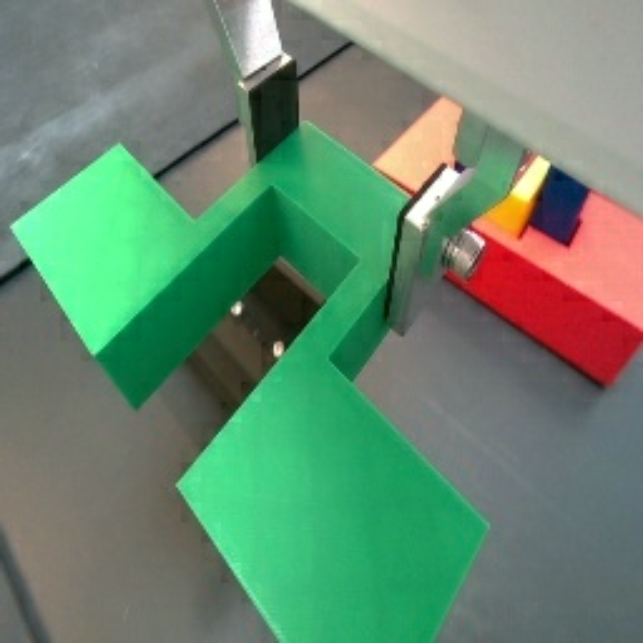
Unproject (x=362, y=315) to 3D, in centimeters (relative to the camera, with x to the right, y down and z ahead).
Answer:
(1.5, -0.1, 12.5)

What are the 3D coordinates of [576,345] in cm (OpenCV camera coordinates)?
(20.2, 1.4, 30.0)

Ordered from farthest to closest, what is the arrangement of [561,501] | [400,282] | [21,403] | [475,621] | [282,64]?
[21,403]
[561,501]
[475,621]
[282,64]
[400,282]

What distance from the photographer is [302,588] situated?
0.303 feet

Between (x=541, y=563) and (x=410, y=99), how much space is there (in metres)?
0.440

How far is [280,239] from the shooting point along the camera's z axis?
0.541 ft

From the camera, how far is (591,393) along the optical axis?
30.2cm

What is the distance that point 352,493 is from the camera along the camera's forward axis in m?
0.101

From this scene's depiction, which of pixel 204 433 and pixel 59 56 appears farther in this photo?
pixel 59 56

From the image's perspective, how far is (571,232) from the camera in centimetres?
30.2

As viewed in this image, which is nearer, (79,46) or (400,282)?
(400,282)

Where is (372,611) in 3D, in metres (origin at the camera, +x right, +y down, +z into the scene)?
(0.014, 0.050, 0.090)

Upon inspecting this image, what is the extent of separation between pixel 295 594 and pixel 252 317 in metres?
0.253

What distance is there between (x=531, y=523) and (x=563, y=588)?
3.1 cm

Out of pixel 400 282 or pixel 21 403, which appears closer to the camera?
pixel 400 282

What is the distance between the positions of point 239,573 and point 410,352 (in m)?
0.251

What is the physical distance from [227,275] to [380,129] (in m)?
0.396

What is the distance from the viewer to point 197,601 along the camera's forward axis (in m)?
0.237

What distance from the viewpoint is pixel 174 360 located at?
5.94 inches

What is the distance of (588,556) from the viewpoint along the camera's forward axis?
0.803 feet

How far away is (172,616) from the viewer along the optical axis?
0.233 metres

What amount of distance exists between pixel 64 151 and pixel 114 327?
0.358 metres

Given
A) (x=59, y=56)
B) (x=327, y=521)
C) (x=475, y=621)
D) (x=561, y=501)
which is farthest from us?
(x=59, y=56)
